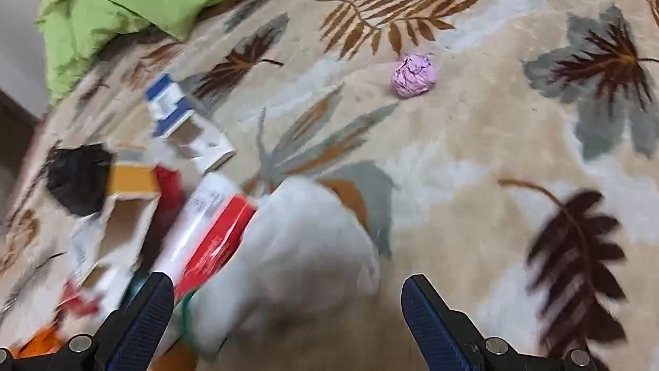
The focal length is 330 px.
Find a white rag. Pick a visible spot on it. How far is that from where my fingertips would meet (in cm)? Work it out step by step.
Where the fingertips would meet: at (290, 275), depth ≈ 12.9 cm
White rag: at (293, 271), depth ≈ 14.1 cm
Forward = object depth - fingertip depth = 14.1 - 12.9 = 1.2 cm
Right of the fingertips ≈ 0.2 cm
Down from the fingertips ≈ 0.1 cm
Distance = √(forward² + right² + down²) = √(1.2² + 0.2² + 0.1²) = 1.2 cm
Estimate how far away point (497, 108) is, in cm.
16.9
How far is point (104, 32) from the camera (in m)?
0.436
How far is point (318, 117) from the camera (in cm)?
23.7
